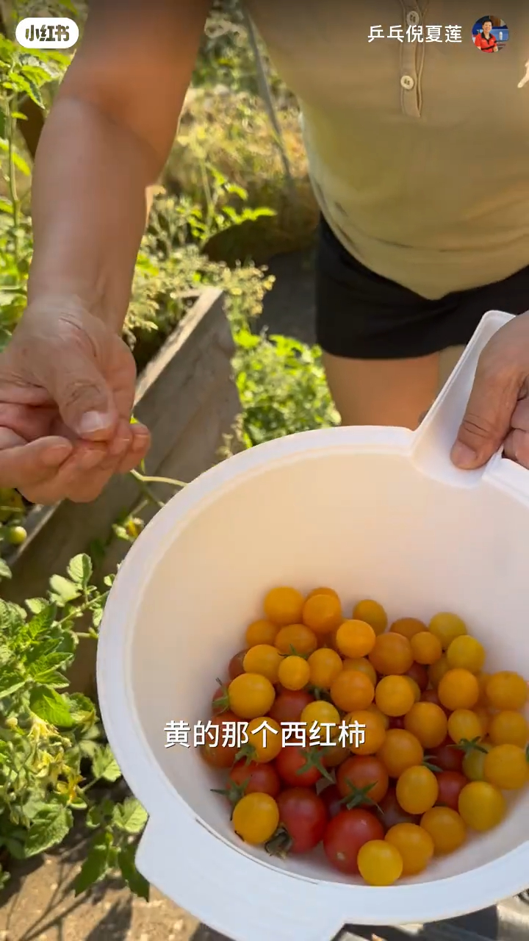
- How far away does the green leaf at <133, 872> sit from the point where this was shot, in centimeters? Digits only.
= 61.3
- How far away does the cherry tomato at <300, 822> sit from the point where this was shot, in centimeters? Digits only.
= 52.1
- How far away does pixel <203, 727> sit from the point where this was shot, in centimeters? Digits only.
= 54.3
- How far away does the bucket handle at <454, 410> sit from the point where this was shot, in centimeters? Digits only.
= 55.3
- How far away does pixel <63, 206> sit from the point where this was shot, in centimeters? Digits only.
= 54.4
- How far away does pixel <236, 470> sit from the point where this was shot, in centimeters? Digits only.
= 54.5
